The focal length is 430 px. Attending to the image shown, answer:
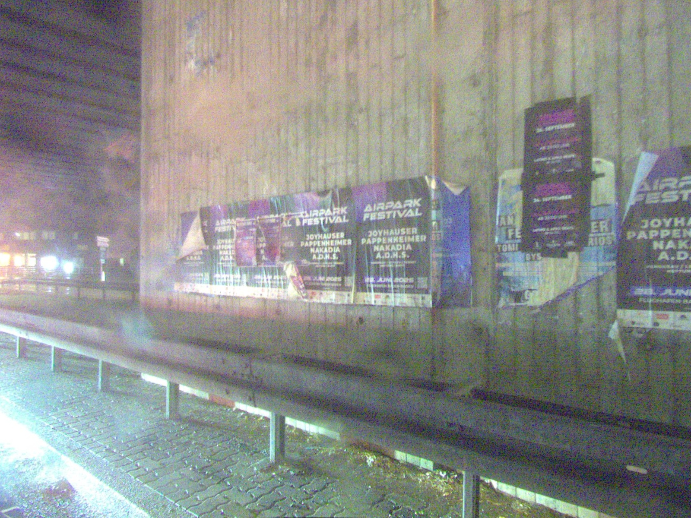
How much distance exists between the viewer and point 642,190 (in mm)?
2186

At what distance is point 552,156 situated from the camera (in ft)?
7.91

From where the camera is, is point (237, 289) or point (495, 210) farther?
point (237, 289)

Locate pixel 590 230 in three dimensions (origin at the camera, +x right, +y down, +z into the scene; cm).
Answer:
(126, -14, 232)

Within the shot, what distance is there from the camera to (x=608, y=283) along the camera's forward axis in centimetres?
227

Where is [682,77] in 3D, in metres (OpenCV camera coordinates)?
(1.56, -0.82, 2.12)

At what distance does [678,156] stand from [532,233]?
0.70 m

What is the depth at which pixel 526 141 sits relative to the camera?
98.8 inches

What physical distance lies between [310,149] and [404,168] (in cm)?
87

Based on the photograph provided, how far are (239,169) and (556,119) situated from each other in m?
2.58

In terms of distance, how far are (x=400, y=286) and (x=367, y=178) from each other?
79cm

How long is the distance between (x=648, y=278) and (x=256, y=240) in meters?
2.73

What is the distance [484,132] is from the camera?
2.68 metres

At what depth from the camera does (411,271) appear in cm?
286

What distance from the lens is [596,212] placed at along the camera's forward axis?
89.1 inches

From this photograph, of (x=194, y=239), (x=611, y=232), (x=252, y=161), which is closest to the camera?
(x=611, y=232)

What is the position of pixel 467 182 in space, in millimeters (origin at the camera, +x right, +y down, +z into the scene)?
(745, -459, 2722)

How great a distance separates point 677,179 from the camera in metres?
2.12

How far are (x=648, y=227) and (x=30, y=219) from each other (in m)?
68.8

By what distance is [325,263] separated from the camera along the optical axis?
3.30 meters

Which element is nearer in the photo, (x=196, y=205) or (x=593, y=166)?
(x=593, y=166)

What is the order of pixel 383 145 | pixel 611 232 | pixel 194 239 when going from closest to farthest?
pixel 611 232, pixel 383 145, pixel 194 239

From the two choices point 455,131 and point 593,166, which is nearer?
point 593,166
